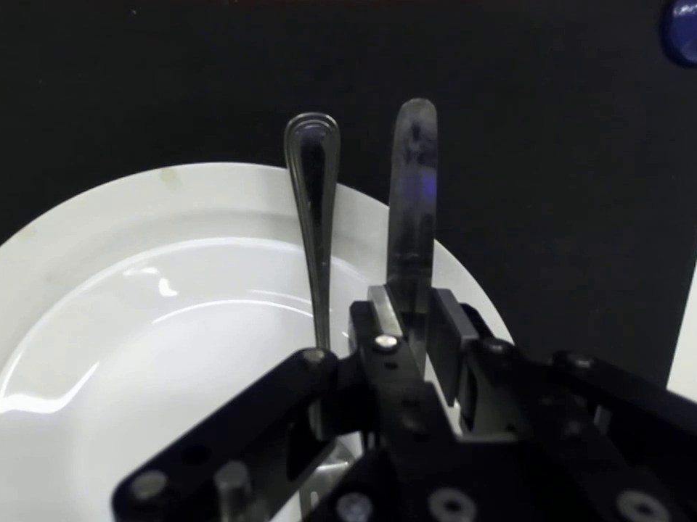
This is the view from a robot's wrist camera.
Query: Give me the range from the camera to the point at (x=289, y=114).
Result: 19.3 centimeters
Query: Need depth of the point at (x=578, y=369) from the camera.
Result: 12.2 centimeters
Query: Tell me: the point at (x=467, y=69) or the knife near (x=414, y=195), which is nearer the camera?
Result: The knife near (x=414, y=195)
